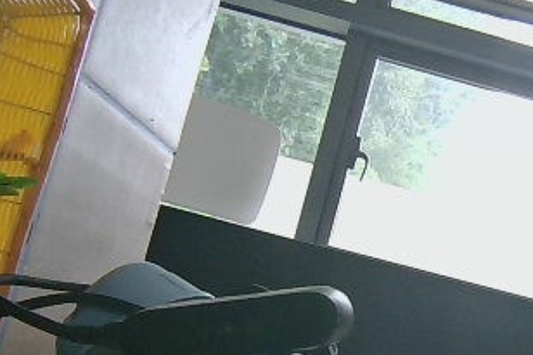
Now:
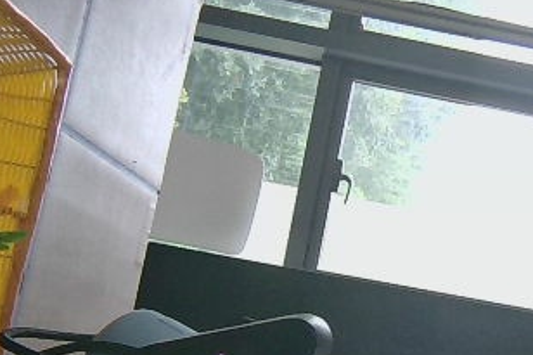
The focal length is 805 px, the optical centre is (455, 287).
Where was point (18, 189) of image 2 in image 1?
[31, 135]
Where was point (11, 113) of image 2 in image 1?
[29, 56]
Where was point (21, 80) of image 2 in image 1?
[42, 23]
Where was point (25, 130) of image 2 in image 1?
[42, 75]
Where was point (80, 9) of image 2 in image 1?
out of view
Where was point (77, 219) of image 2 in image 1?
[90, 172]
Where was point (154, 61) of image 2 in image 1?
[179, 19]
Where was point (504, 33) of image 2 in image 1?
out of view
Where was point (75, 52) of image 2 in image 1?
[99, 1]
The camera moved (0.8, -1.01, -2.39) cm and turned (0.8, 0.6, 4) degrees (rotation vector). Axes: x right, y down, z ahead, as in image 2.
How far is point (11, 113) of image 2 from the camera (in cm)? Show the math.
In image 1: (29, 56)
Lens distortion: small
Without the rotation = (29, 56) rotated by (-0.8, -0.6, -4) degrees = (5, 97)
Parallax in y = 97 − 113 = -16 px
Pixels from centre = 97 − 287 = -190 px
Depth = (focal length × move down − pixels from centre × move ahead) ÷ parallax = (805 × (-1.01) − (-190) × (-2.39)) ÷ (-16) = (-813.05 − 454.1) ÷ (-16) = -1267.15 ÷ (-16) = 79.2 cm
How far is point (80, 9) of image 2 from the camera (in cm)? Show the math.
In image 1: out of view, so can't triangulate
Depth by eye ≈ 96.2 cm
